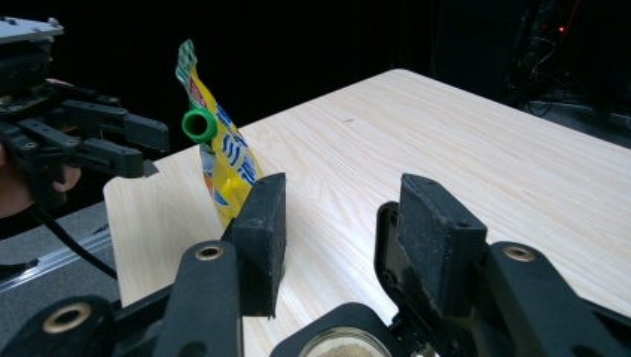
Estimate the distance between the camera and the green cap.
201 millimeters
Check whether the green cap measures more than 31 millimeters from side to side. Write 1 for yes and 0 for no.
0
